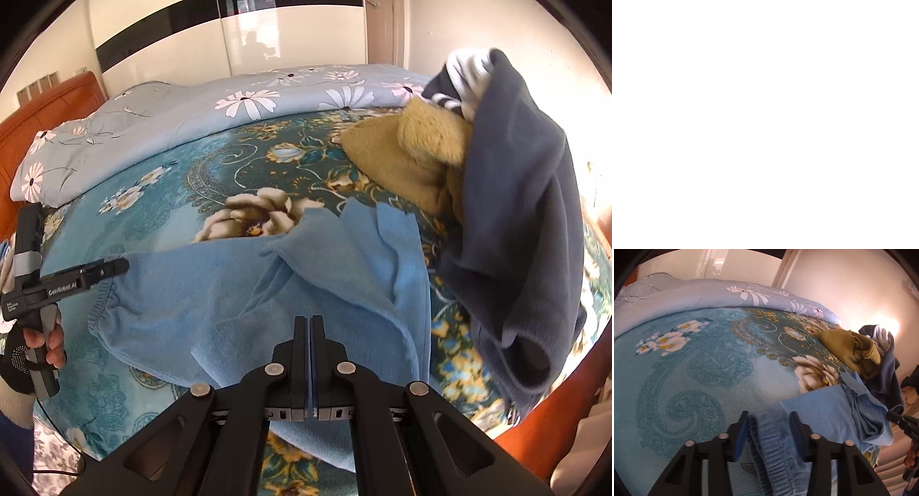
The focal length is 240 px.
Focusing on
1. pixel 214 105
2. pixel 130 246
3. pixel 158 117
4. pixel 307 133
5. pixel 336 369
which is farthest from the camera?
pixel 158 117

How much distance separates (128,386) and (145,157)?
23.11 inches

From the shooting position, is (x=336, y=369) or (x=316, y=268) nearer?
(x=336, y=369)

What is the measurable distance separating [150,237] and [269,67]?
158.5cm

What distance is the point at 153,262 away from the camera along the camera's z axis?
0.22 meters

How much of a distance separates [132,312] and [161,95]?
136.4 cm

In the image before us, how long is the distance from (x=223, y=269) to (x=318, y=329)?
0.415 feet

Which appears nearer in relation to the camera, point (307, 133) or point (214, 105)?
point (307, 133)

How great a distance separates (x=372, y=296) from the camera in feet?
0.51

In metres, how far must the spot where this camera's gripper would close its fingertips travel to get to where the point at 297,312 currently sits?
0.04

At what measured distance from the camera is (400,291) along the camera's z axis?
17.1cm

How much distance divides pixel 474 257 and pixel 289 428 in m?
0.18

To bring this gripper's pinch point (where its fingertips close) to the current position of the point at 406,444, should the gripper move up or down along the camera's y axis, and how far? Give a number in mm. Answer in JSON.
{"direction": "down", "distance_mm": 21}

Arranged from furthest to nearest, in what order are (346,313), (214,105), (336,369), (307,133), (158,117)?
1. (158,117)
2. (214,105)
3. (307,133)
4. (346,313)
5. (336,369)

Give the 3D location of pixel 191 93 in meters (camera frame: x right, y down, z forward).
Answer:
(-0.584, -0.877, 0.870)

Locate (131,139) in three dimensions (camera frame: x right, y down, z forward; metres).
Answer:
(-0.563, -0.399, 0.530)

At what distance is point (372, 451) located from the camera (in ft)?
0.14

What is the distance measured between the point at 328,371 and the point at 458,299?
0.520 ft

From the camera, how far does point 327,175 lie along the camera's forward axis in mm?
311

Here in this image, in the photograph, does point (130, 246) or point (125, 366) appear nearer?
point (125, 366)

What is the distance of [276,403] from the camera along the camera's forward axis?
6.8cm

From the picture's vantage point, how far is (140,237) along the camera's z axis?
29.3 centimetres

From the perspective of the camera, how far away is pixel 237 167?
36.2 centimetres

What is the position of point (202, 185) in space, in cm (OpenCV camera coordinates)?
(-16.6, -12.6, 34.5)

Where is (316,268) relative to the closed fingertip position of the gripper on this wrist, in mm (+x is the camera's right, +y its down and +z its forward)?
(8, -32, 51)

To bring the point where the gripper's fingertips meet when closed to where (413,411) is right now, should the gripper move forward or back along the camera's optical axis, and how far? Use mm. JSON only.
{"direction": "back", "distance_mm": 74}

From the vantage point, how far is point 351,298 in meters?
0.15
